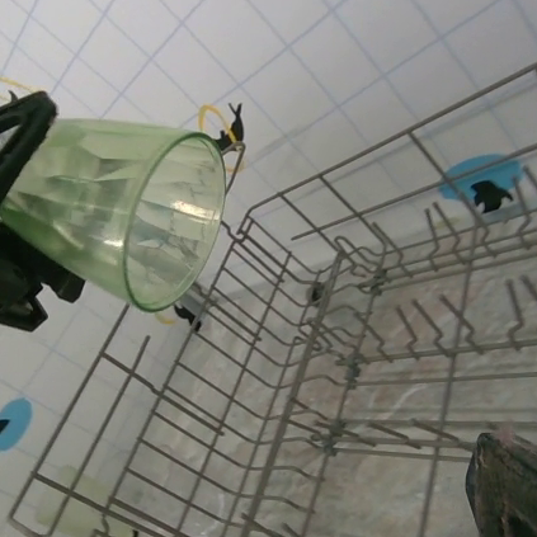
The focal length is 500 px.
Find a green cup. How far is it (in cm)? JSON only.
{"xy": [118, 201], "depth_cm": 19.2}
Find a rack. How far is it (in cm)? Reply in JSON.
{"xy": [300, 455], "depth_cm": 53.2}
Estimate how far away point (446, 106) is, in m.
0.500
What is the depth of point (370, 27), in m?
0.470
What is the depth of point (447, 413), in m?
0.430
